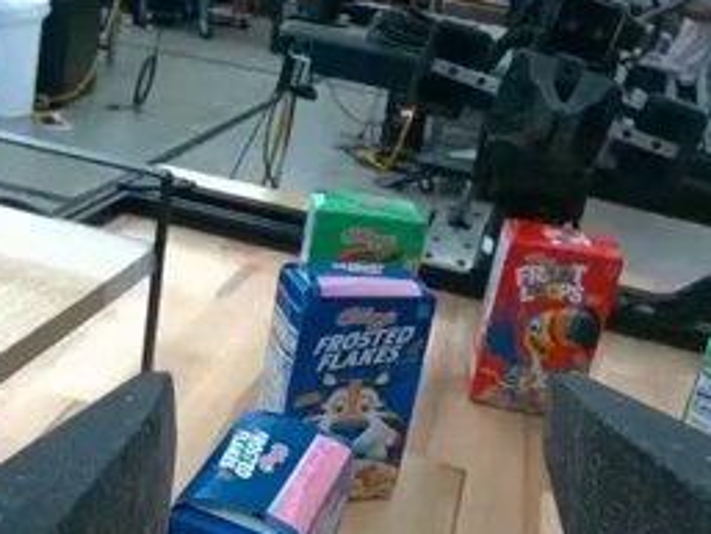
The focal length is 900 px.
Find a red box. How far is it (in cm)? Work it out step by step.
Location: (560, 264)
Opposite edges: (529, 412), (565, 227)
Apparent size = √((565 - 529)² + (412 - 227)²) = 188 px
Physical size ≈ 12.6 cm
Depth = focal length · physical size / apparent size = 900 · 12.6 / 188 = 60.3 cm
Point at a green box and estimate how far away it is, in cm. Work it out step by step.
Location: (363, 228)
Opposite edges: (307, 225), (426, 234)
Apparent size = √((426 - 307)² + (234 - 225)²) = 119 px
Physical size ≈ 7.8 cm
Depth = focal length · physical size / apparent size = 900 · 7.8 / 119 = 59.0 cm
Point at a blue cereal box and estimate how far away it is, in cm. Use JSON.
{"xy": [258, 507], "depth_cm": 26.4}
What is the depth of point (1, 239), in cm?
36.9
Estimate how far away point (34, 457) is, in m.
0.081
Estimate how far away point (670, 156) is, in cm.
59.4
